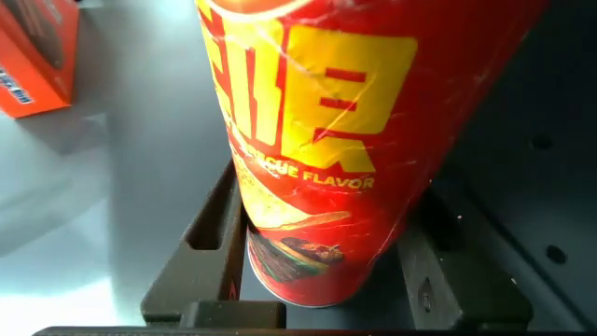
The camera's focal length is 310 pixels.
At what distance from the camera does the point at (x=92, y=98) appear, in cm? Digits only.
25.2
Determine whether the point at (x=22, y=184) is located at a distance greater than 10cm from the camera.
yes
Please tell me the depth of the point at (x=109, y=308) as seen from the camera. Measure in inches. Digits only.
6.3
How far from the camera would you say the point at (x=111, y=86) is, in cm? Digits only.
25.9
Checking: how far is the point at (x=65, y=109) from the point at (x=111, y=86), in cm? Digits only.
3.9
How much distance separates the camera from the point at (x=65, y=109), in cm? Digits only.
24.5
